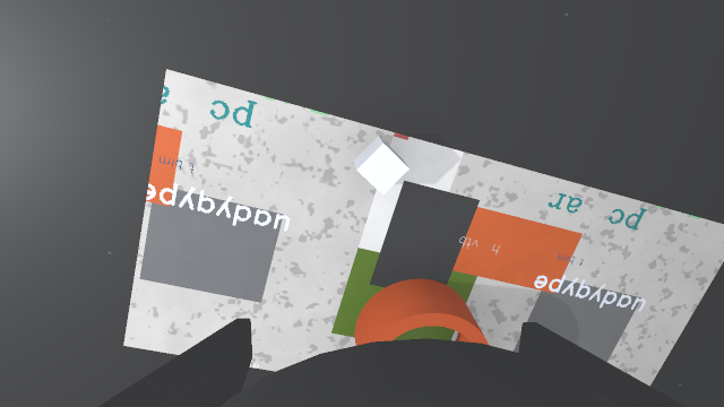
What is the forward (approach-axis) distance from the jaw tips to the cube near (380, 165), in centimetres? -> 17.7 centimetres ahead.
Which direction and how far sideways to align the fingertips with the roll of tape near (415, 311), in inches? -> Looks like 1.2 inches right.
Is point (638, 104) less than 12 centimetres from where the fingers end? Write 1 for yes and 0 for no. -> 0
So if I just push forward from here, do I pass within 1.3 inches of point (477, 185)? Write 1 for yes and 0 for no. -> 0
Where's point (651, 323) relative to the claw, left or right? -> Right!
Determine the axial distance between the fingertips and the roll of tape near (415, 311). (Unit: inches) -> About 6.6 inches along the axis.
